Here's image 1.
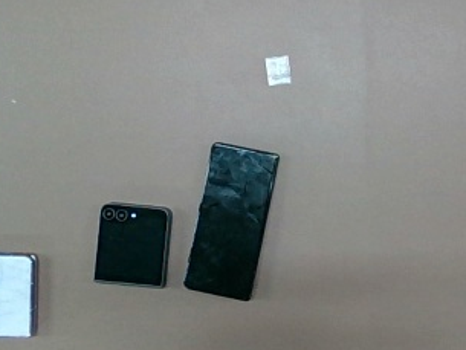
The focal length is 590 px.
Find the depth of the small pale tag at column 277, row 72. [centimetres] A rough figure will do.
62 centimetres.
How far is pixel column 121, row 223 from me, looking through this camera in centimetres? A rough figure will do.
64 centimetres.
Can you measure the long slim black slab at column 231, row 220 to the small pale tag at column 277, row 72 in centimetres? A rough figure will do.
16 centimetres.
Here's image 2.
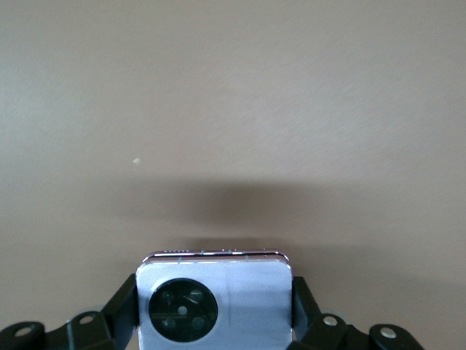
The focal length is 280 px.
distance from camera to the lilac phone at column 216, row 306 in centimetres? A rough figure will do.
14 centimetres.
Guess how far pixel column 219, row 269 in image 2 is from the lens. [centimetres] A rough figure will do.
14 centimetres.
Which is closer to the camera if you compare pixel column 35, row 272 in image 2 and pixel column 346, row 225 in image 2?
Pixel column 346, row 225 in image 2.
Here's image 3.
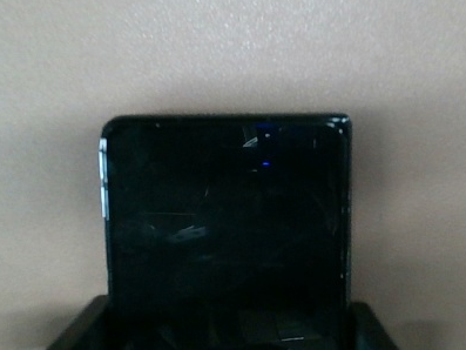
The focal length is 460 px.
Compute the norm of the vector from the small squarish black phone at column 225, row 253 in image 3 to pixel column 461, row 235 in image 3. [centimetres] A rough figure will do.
7 centimetres.
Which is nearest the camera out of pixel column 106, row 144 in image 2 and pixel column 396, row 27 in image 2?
Pixel column 396, row 27 in image 2.
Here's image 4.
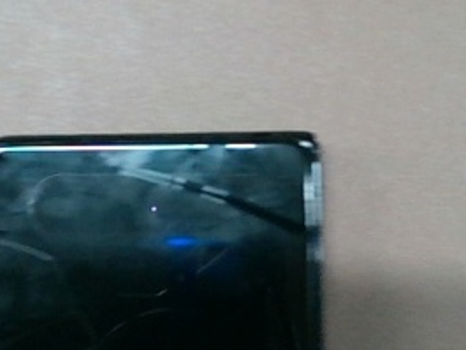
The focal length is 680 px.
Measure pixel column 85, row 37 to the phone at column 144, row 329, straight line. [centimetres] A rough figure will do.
7 centimetres.
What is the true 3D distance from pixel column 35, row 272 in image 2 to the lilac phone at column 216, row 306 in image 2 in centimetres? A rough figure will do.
17 centimetres.
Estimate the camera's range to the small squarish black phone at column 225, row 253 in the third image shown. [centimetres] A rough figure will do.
13 centimetres.
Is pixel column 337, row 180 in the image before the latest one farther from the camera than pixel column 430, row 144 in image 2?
No.
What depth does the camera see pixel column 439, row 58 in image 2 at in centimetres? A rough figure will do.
18 centimetres.
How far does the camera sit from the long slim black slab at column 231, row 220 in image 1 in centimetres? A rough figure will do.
63 centimetres.
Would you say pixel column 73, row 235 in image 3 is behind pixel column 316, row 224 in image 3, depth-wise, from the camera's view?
Yes.
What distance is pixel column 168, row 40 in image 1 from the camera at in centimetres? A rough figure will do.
64 centimetres.
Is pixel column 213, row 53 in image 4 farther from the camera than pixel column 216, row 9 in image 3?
Yes.
